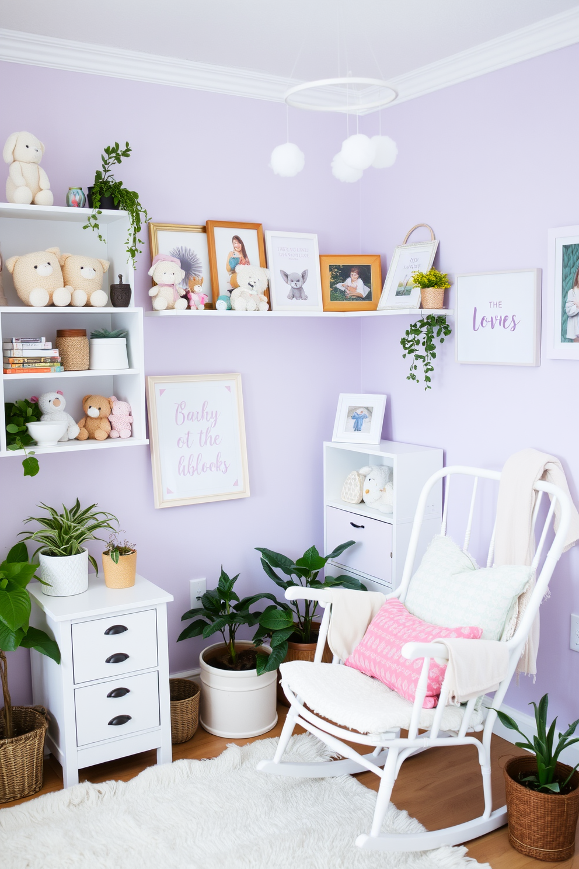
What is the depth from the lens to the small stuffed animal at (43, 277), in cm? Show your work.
Edge pixels: (7, 259), (69, 303)
Real size parallel to the image plane ~ 24.0 cm
Size in pixels = sqrt((69 - 7)**2 + (303 - 259)**2) = 76 px
Focal length ~ 760 px
Distance = focal length * real size / size in pixels = 760 * 24.0 / 76 = 240.0 cm
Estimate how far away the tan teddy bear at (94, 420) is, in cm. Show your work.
Edge pixels: (95, 395), (95, 439)
Real size parallel to the image plane ~ 15.3 cm
Size in pixels = 439 - 395 = 44 px
Distance = focal length * real size / size in pixels = 760 * 15.3 / 44 = 264.3 cm
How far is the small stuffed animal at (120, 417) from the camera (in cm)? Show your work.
Edge pixels: (114, 395), (113, 438)
Real size parallel to the image plane ~ 14.8 cm
Size in pixels = sqrt((114 - 113)**2 + (438 - 395)**2) = 43 px
Distance = focal length * real size / size in pixels = 760 * 14.8 / 43 = 261.6 cm
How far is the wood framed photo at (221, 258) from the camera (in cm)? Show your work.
Edge pixels: (213, 220), (213, 305)
Real size parallel to the image plane ~ 32.6 cm
Size in pixels = 305 - 220 = 85 px
Distance = focal length * real size / size in pixels = 760 * 32.6 / 85 = 291.5 cm
